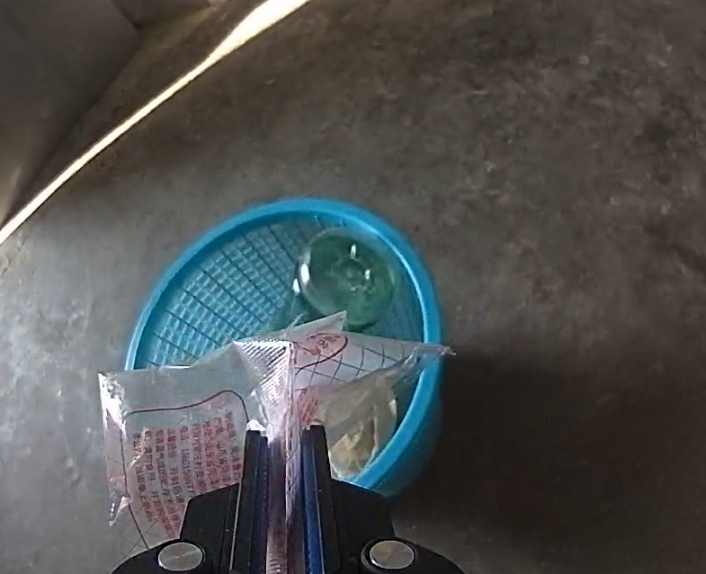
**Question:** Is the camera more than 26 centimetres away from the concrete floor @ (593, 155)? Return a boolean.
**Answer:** true

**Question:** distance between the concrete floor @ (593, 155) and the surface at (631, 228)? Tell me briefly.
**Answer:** About 10.6 centimetres.

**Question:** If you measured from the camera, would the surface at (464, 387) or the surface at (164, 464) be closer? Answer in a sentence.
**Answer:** The surface at (164, 464) is closest.

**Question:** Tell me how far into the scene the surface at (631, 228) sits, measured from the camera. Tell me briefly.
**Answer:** Around 53.9 centimetres.

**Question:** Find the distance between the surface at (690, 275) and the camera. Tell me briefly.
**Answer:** Roughly 49.4 centimetres.

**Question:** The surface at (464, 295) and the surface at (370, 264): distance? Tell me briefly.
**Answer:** Somewhere around 22.3 centimetres.

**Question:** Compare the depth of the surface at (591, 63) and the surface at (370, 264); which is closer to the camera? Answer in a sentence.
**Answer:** It looks like the surface at (370, 264) is nearer.

